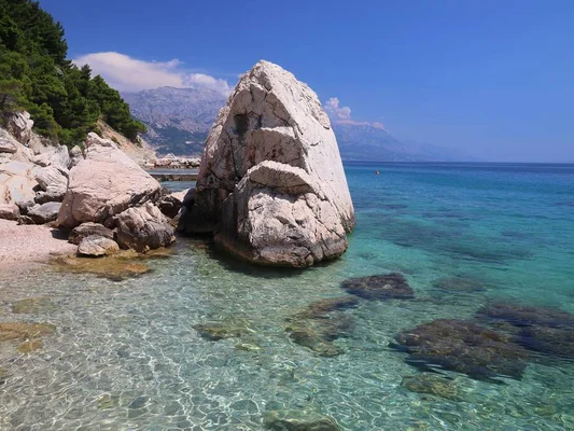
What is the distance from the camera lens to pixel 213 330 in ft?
31.4

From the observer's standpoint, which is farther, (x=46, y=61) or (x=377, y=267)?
(x=46, y=61)

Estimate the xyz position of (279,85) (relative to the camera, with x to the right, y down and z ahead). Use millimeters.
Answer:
(-337, -5792, 18639)

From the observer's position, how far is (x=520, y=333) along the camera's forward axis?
9740 millimetres

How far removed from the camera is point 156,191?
62.3 ft

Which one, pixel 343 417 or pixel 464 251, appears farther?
pixel 464 251

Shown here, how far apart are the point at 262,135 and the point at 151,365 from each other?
38.8 ft

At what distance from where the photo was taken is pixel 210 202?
2041 centimetres

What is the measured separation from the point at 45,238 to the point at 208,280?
7849 mm

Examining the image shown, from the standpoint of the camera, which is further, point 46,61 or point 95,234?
point 46,61

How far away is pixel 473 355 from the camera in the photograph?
8.57 meters

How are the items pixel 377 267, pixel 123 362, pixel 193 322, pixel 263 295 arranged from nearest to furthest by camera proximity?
pixel 123 362
pixel 193 322
pixel 263 295
pixel 377 267

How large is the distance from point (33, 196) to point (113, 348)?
16287mm

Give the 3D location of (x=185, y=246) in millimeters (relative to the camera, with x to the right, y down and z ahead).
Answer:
(-4312, 1305, 17780)

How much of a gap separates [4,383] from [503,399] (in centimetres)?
844

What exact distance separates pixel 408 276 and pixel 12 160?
75.4 ft

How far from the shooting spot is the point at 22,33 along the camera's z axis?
5352 cm

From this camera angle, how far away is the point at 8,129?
36435mm

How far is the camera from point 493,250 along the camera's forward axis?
61.1 ft

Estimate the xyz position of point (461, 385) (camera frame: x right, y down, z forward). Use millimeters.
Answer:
(3112, 3024, 7466)

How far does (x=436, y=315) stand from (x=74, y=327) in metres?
8.70

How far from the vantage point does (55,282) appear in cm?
1215

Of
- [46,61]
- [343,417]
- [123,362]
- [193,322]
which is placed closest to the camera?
[343,417]
